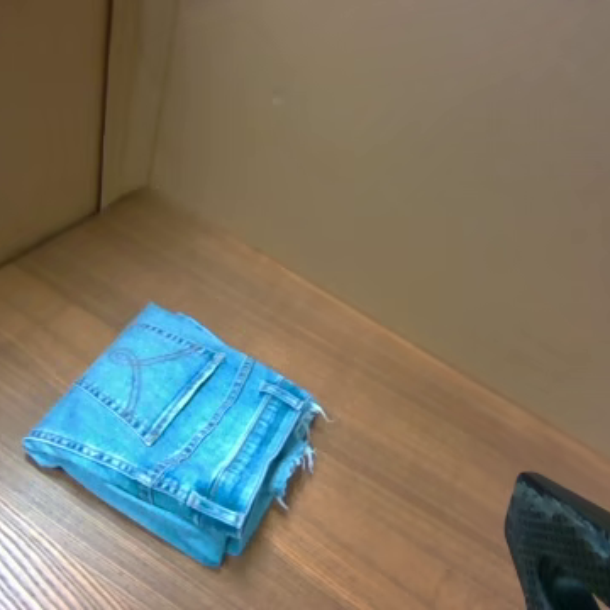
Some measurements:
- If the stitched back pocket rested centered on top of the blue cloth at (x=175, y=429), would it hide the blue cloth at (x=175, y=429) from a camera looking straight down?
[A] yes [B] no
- B
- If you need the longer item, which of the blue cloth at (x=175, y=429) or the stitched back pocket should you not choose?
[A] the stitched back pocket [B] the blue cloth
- A
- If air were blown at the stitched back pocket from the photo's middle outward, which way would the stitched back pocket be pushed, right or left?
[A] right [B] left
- B
